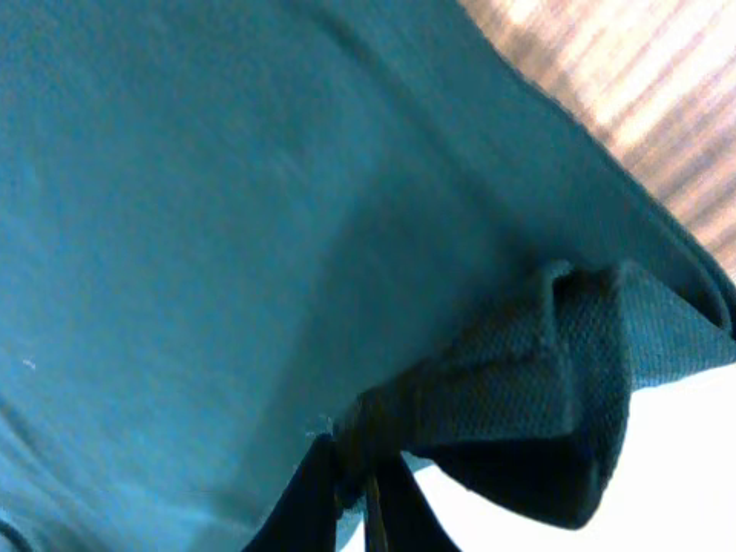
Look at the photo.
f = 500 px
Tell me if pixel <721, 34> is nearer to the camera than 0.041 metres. No
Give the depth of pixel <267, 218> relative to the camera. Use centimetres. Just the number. 16.7
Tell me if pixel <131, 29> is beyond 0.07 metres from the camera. Yes
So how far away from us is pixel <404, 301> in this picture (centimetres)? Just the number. 16.2
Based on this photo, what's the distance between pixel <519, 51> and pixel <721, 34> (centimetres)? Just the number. 3.8
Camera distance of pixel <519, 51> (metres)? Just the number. 0.114
